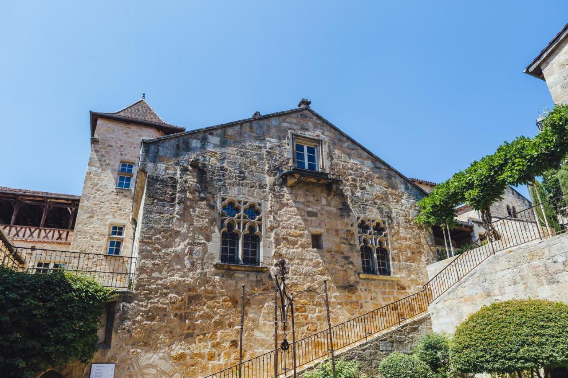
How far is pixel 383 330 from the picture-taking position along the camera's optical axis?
39.8 feet

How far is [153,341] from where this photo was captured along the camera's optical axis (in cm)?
1034

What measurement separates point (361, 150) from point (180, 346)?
957 centimetres

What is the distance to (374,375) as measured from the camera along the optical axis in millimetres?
10773

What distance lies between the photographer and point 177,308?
1089 cm

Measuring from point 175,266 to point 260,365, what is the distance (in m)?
3.46

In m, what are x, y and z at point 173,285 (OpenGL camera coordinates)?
(-2.93, -2.55, -11.07)

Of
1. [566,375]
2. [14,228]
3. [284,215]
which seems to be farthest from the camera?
[14,228]

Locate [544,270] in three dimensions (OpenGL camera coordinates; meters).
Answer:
(6.25, -1.96, -10.03)

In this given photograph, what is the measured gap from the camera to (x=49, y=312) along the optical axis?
9.16 meters

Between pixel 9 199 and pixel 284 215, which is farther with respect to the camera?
pixel 9 199

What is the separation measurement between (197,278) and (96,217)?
907 centimetres

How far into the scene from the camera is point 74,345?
9047mm

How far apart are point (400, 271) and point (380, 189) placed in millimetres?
3142

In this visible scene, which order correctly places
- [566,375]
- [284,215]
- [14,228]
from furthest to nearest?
[14,228]
[284,215]
[566,375]

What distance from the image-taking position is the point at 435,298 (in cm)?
1383

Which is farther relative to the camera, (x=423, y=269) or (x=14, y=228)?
(x=14, y=228)

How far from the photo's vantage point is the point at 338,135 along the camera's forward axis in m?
15.9

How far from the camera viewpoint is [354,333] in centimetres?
1272

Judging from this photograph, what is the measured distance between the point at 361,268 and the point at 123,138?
1319 centimetres

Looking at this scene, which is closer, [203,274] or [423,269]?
[203,274]

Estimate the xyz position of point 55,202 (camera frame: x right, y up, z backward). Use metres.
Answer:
(-11.11, -0.65, -20.31)

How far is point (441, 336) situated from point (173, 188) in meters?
8.62
